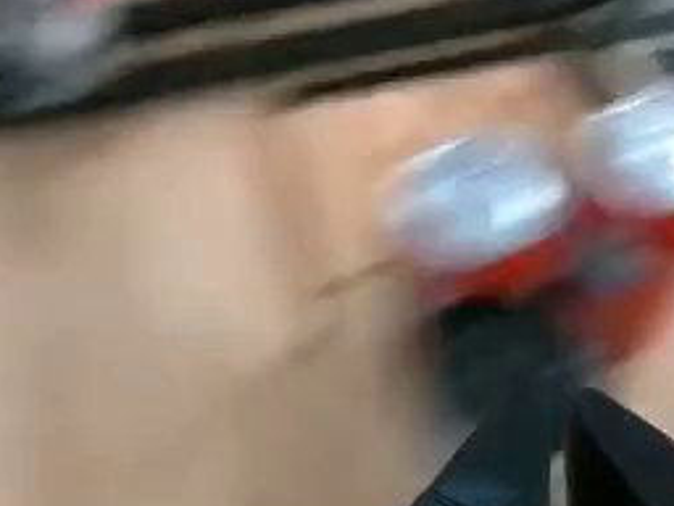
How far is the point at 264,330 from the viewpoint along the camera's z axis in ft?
1.500

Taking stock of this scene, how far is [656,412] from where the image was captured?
14.59 inches

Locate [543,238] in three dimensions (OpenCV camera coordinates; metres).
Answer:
(0.070, -0.005, 0.282)

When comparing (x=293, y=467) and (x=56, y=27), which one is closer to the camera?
(x=293, y=467)

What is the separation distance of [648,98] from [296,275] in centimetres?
22.5

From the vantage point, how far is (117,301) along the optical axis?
1.555ft

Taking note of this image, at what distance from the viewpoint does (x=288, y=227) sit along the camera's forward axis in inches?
19.29

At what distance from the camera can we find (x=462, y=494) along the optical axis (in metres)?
0.074

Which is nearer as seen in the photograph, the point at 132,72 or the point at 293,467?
the point at 293,467

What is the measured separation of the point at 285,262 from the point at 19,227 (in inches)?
5.76

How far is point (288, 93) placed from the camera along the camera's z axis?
0.541 m

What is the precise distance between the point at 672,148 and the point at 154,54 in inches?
13.64

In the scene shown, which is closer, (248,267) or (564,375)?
(564,375)

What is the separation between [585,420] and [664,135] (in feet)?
0.771

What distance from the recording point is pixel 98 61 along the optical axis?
54.2 centimetres

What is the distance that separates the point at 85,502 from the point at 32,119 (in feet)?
0.778

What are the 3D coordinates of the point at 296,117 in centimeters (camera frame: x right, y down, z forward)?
(-2.2, -8.1, 53.1)

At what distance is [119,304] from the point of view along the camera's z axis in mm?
473

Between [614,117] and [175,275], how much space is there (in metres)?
0.263

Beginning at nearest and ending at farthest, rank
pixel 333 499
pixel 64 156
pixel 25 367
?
1. pixel 333 499
2. pixel 25 367
3. pixel 64 156

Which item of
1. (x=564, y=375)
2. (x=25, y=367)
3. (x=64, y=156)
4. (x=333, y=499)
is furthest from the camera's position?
(x=64, y=156)

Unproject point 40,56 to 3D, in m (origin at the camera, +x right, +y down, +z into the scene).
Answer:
(-0.165, -0.111, 0.530)

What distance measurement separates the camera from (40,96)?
0.525 meters
